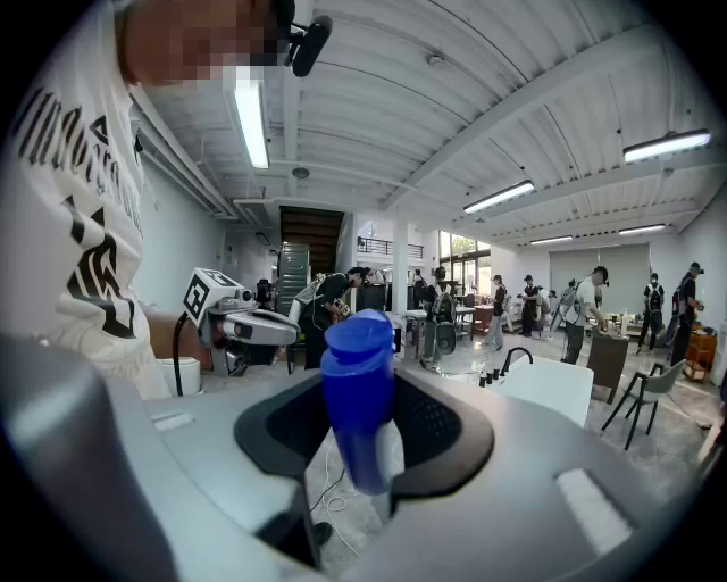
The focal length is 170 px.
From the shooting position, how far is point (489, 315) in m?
3.861

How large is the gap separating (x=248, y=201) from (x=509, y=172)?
4063mm

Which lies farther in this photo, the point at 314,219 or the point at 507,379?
the point at 314,219

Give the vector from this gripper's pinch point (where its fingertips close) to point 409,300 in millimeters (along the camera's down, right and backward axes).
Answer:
(234, 980, -3699)

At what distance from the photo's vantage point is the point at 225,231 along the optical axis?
3.116 meters

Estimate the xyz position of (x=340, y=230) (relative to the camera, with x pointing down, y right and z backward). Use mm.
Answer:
(-1323, -601, -3781)

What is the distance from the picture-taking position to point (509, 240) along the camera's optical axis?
4.069 metres

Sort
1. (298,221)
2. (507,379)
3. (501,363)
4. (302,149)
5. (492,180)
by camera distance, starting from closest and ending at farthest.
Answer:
(507,379) → (302,149) → (492,180) → (501,363) → (298,221)

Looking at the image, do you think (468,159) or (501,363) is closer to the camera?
(468,159)

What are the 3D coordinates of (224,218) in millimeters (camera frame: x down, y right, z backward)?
(-1418, -2911, -2779)

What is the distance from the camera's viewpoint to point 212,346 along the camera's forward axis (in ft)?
0.661

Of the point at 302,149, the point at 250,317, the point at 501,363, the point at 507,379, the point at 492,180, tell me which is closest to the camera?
the point at 250,317

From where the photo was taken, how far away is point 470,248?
5151 mm

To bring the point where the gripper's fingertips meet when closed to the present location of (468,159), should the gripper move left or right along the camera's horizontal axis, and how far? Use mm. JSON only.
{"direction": "right", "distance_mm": 1352}

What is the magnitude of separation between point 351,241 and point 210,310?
3149 mm

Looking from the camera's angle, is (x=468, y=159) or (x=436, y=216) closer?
(x=468, y=159)

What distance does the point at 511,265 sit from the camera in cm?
494.3

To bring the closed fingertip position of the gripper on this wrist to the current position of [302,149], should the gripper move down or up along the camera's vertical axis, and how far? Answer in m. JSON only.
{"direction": "up", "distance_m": 1.773}

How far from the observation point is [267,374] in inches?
82.24

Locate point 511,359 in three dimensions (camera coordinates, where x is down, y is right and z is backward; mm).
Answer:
(1308, 2642, -2435)

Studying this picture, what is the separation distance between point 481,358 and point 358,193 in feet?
12.303

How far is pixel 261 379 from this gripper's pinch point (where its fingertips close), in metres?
2.607

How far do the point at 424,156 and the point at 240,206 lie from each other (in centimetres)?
306.4

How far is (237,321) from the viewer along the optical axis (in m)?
0.208

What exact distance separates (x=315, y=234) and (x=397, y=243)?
1852 millimetres

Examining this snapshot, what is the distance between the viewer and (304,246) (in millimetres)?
2918

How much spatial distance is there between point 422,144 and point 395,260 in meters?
2.091
